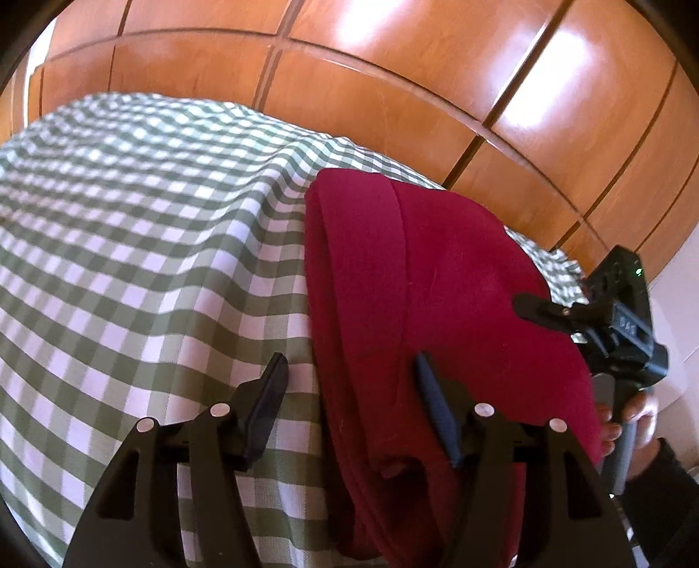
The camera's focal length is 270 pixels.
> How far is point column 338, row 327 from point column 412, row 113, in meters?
It's about 0.418 meters.
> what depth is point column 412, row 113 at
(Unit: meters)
About 0.375 meters.
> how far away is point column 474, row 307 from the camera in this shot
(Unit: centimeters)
Estimated at 14.9 centimeters.
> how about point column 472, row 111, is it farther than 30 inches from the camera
no
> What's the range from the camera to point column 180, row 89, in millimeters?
Its depth is about 311 millimeters.
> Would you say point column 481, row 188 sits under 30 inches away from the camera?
yes
